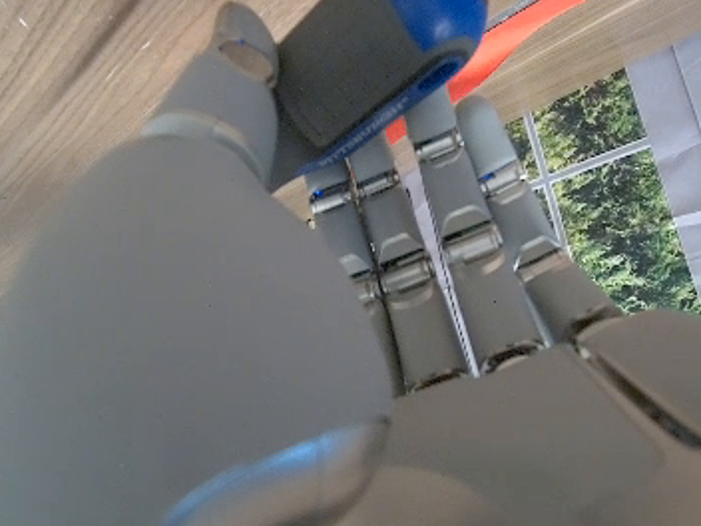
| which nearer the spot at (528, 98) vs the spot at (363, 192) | spot at (363, 192) |
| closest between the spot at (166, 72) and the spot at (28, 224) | spot at (166, 72) |
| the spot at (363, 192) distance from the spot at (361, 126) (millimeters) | 26 |
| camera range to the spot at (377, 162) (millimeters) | 138 |
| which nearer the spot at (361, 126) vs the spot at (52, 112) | spot at (361, 126) |
